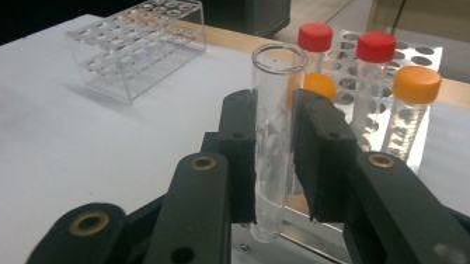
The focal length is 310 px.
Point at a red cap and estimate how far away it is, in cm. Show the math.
Location: (378, 42)
Edge pixels: (357, 47), (394, 47)
Apparent size = 394 - 357 = 37 px
True size ~ 2.0 cm
Distance = focal length * true size / apparent size = 310 * 2.0 / 37 = 16.8 cm
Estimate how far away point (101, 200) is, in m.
0.250
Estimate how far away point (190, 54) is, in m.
0.438
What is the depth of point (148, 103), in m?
0.356
